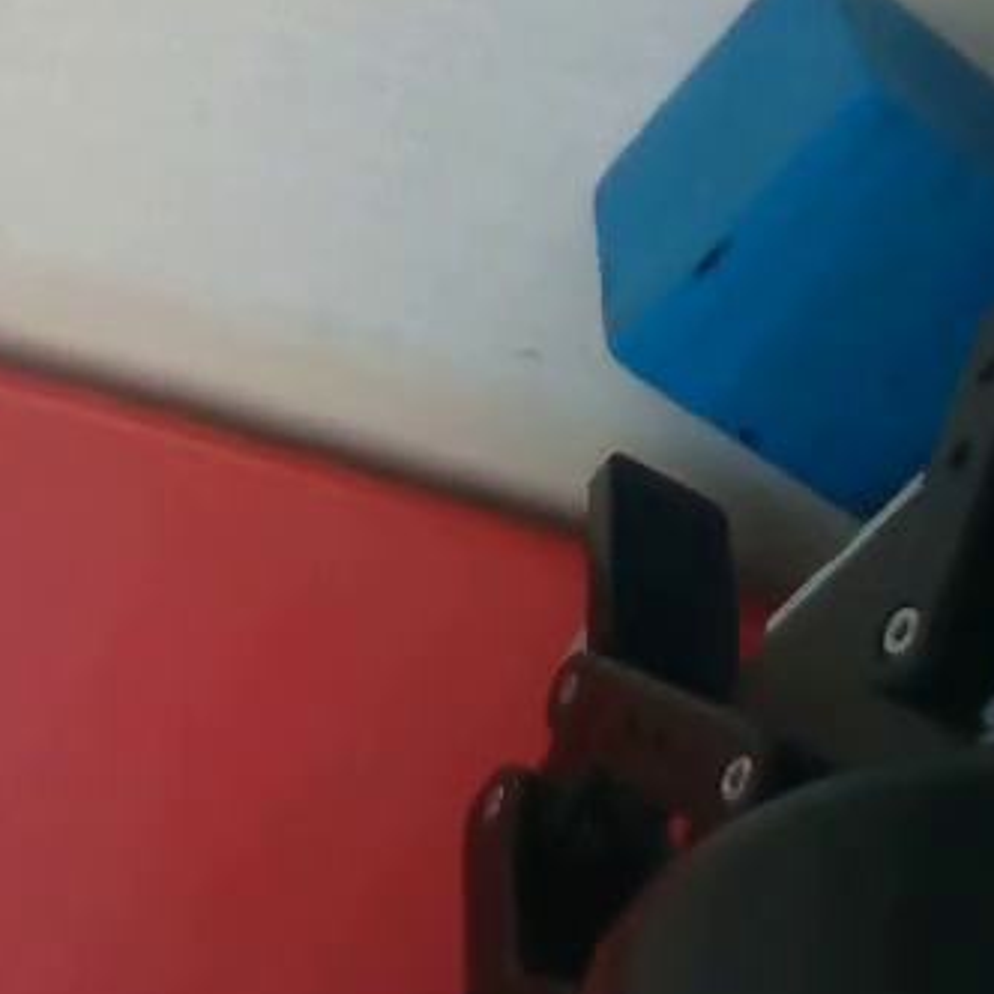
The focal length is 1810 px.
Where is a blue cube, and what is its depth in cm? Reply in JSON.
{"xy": [818, 217], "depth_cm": 22.1}
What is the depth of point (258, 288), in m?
0.28
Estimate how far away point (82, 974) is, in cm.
37.6
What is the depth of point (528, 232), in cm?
27.6
